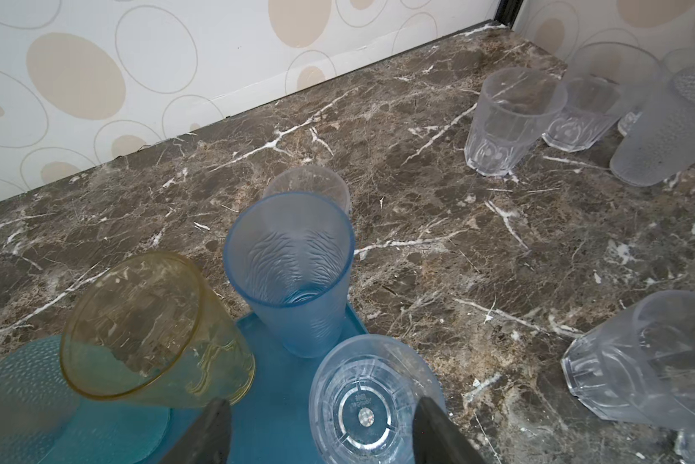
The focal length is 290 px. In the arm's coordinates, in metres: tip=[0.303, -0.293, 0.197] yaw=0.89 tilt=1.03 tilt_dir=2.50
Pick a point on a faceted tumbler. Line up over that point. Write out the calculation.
Faceted tumbler: pixel (370, 413)
Spot straight below the gripper: (331, 437)
Gap right in the image ≈ 0.034 m
Gap up in the image ≈ 0.016 m
Image right, in the arm's axes = (cos(yaw), sin(yaw)) = (cos(0.89), sin(0.89)) = (0.629, 0.777)
Image up, in the arm's axes = (-sin(yaw), cos(yaw)) = (-0.777, 0.629)
Move = gap right * image right + gap up * image up = 0.034 * (0.629, 0.777) + 0.016 * (-0.777, 0.629) = (0.009, 0.036) m
Goal = tip + move = (0.303, -0.293) + (0.009, 0.036) = (0.312, -0.257) m
Length of the move = sqrt(0.009^2 + 0.036^2) = 0.037 m
Lined up before the move (within 0.02 m)? 0.037 >= 0.02, so no
